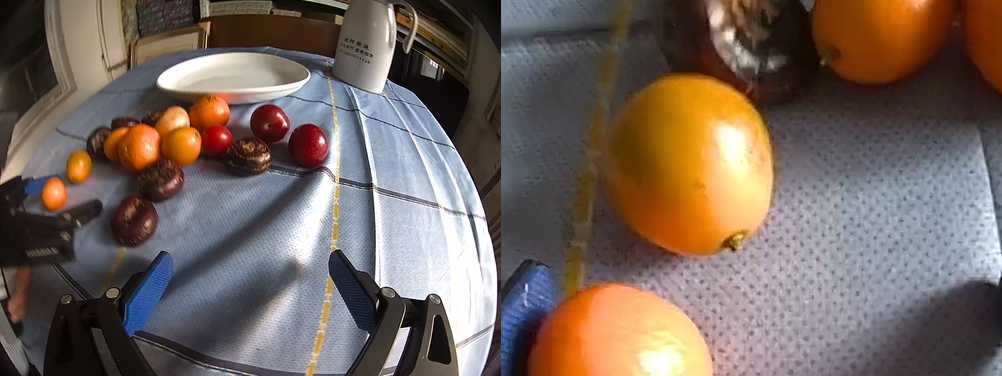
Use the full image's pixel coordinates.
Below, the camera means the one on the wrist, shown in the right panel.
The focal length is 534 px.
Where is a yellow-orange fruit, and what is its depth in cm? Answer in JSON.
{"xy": [690, 165], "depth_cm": 9.8}
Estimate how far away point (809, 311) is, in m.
0.112
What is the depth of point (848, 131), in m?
0.136
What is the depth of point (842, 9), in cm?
12.3
